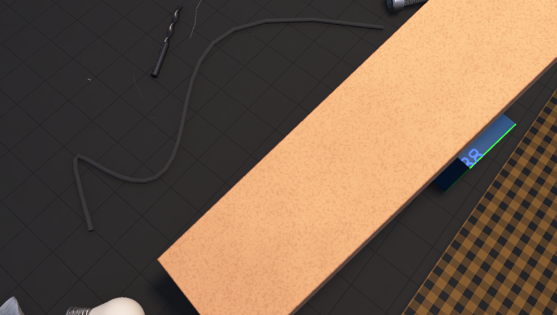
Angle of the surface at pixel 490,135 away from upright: 90°
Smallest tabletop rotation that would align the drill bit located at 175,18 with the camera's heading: 11°
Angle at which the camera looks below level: 66°
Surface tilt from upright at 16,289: 90°
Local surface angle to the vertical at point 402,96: 74°
